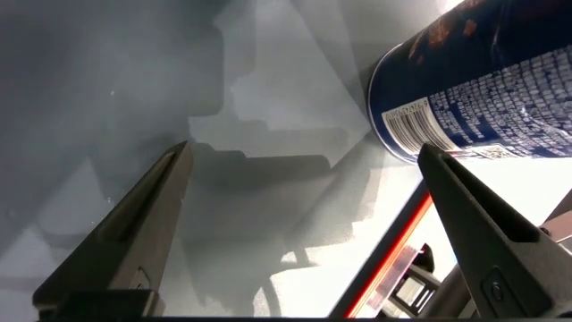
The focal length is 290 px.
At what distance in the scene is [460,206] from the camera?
0.096 m

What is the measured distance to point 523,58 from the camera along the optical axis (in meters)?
0.077

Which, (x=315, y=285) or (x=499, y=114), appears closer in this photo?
(x=499, y=114)

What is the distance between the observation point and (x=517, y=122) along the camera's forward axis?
0.087 m

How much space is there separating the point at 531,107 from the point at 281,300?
0.131 meters

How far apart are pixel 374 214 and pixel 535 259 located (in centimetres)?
9.1

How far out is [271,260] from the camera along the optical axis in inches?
5.86

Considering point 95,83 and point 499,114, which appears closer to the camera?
point 499,114

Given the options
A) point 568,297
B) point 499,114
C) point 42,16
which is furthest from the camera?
point 42,16

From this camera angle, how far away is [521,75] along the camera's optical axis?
0.079m

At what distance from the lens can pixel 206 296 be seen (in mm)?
142

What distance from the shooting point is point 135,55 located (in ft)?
0.439

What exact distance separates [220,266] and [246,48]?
108 millimetres

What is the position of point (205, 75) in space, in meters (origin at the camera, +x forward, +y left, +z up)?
(0.140, 0.038, 0.043)

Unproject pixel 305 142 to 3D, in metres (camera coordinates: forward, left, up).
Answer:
(0.152, -0.011, 0.012)

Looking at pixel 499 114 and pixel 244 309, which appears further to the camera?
pixel 244 309

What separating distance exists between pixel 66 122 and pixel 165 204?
0.071 m

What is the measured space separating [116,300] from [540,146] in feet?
0.398

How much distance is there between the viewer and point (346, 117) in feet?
0.513

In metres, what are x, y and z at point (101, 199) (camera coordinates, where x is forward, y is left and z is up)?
(0.132, 0.082, -0.015)

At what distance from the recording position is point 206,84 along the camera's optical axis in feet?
0.461

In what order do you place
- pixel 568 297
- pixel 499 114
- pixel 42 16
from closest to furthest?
pixel 568 297
pixel 499 114
pixel 42 16

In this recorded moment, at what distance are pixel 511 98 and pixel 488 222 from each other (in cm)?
3.6
